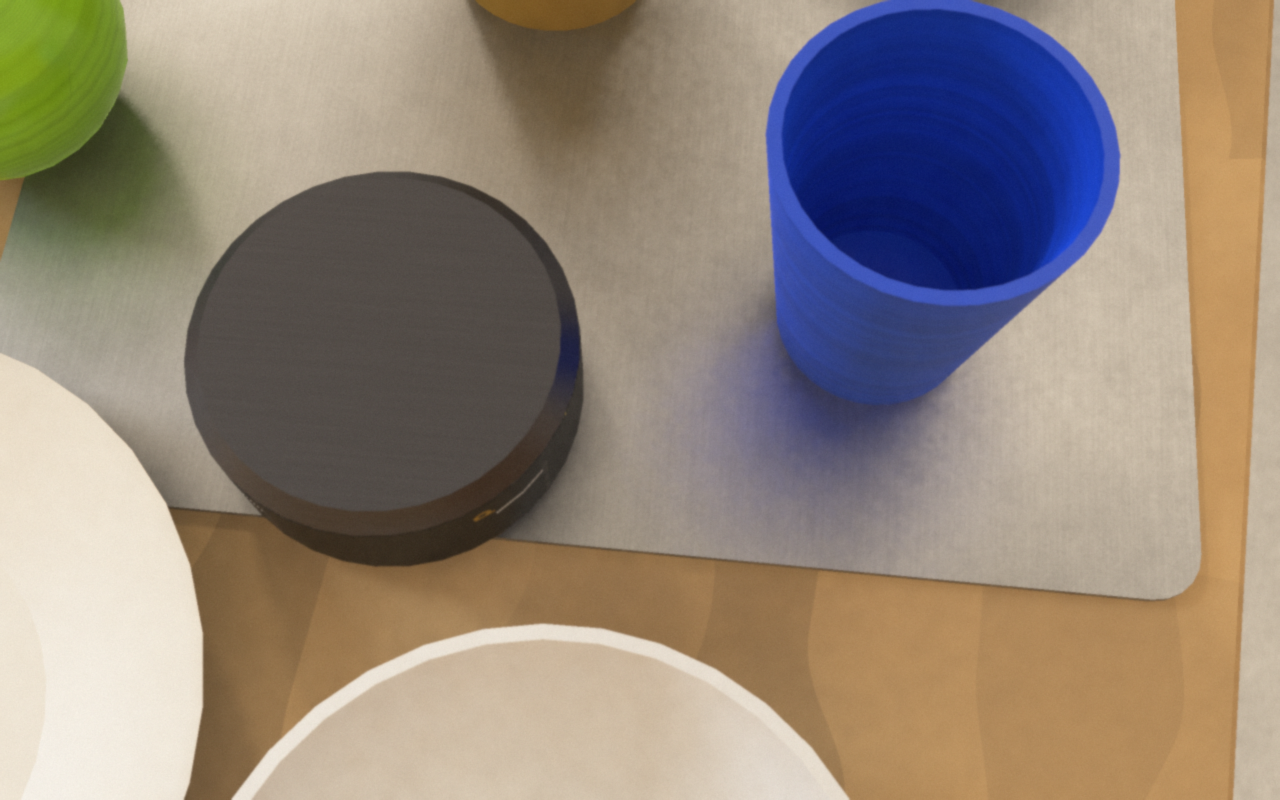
farther from camera (the can at (x=388, y=367) vs the point at (x=669, y=219)) - The point at (x=669, y=219).
range to the point at (x=212, y=591) - 315 millimeters.
the point at (x=372, y=183) depth from viewpoint - 310 millimeters.
the cup at (x=927, y=189) depth - 323 millimeters.
the point at (x=290, y=565) distance from viewpoint - 317 millimeters.
depth of the point at (x=425, y=271) - 302 millimeters.
